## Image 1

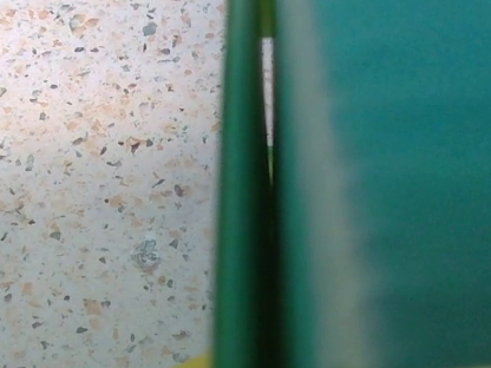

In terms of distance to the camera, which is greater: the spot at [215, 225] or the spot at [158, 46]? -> The spot at [158, 46].
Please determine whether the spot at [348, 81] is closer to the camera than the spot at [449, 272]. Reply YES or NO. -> NO.
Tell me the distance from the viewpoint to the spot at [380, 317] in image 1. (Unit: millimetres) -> 104 millimetres.
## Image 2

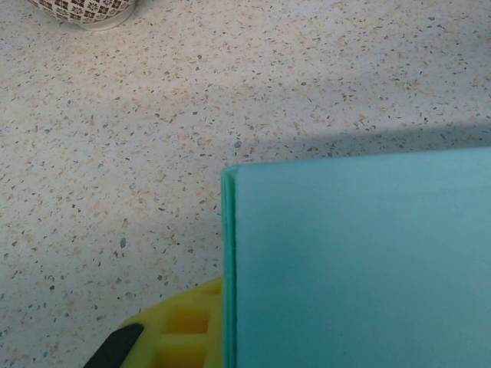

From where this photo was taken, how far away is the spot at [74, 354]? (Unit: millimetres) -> 138 millimetres.
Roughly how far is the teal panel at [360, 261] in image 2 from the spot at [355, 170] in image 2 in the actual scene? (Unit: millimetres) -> 17 millimetres.
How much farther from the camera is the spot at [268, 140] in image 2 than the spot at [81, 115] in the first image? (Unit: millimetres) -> 42 millimetres.
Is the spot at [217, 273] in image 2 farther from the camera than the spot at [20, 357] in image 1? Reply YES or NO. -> YES.
